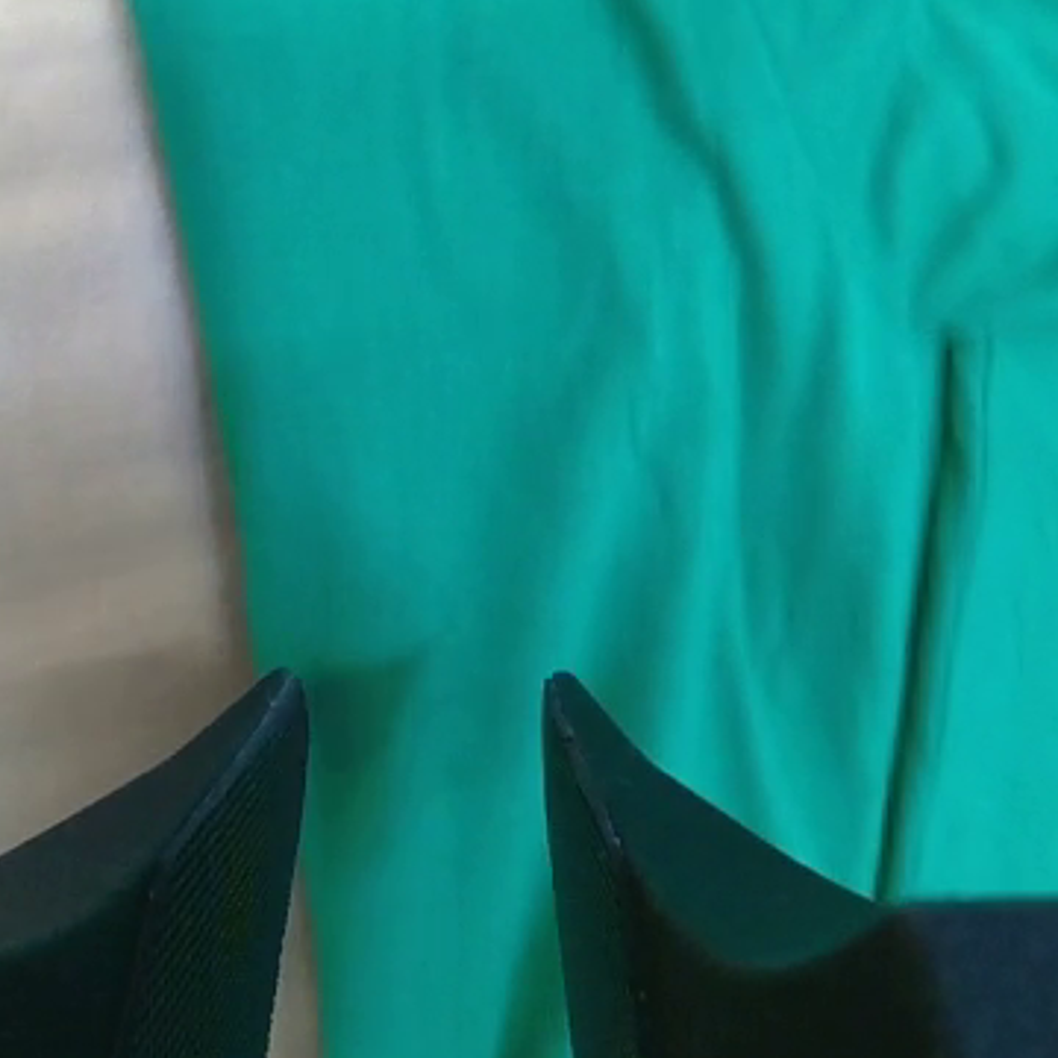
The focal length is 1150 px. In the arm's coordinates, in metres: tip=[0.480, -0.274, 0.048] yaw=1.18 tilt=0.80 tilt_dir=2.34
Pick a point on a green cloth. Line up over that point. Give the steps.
Green cloth: pixel (768, 265)
Going straight down, the gripper lands at: (366, 658)
Error right in the picture ≈ 0.066 m
Error up in the picture ≈ 0.058 m
Picture right, in the arm's axes = (cos(yaw), sin(yaw)) = (cos(1.18), sin(1.18)) = (0.381, 0.925)
Picture up, in the arm's axes = (-sin(yaw), cos(yaw)) = (-0.925, 0.381)
Move = error right × picture right + error up × picture up = 0.066 × (0.381, 0.925) + 0.058 × (-0.925, 0.381) = (-0.029, 0.083) m
New position = tip + move = (0.480, -0.274) + (-0.029, 0.083) = (0.451, -0.191) m
Distance to move = √((-0.029)² + 0.083²) = 0.088 m
Lined up already (within 0.02 m)? 0.088 ≥ 0.02, so no
